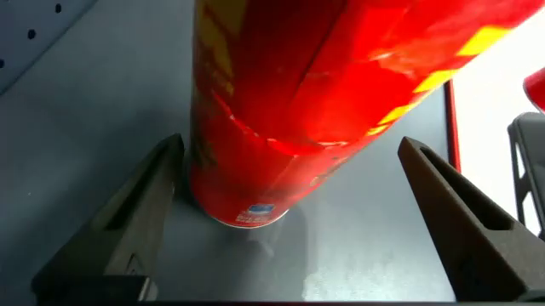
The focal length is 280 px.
<question>Which is nearer to the camera, would you say: point (425, 160) or point (318, 137)?
A: point (425, 160)
B: point (318, 137)</question>
<answer>B</answer>
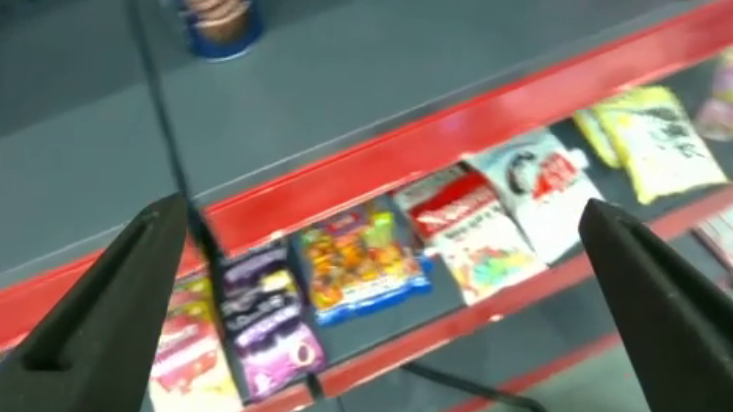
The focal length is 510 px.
<question>Which is nearer to the camera, would you say: point (324, 68) or point (603, 160)?
A: point (603, 160)
B: point (324, 68)</question>
<answer>B</answer>
